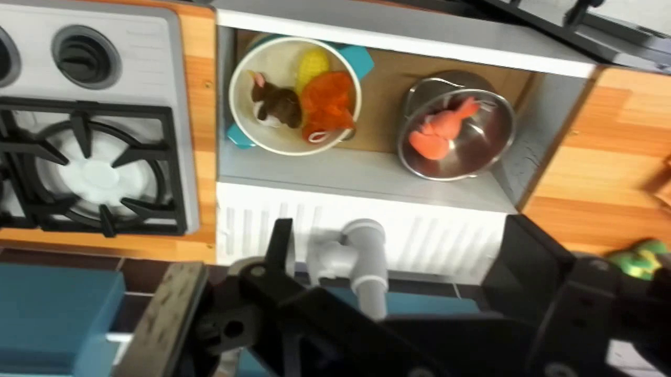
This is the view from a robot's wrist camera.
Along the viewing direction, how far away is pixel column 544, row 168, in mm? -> ~386 millimeters.
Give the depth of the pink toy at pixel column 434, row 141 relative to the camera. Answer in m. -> ~0.431 meters.
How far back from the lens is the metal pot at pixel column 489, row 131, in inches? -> ~16.7 inches.
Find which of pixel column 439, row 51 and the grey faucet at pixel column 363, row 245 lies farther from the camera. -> The grey faucet at pixel column 363, row 245.
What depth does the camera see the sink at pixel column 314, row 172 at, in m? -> ~0.420 meters.
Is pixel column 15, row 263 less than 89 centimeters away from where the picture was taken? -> Yes.
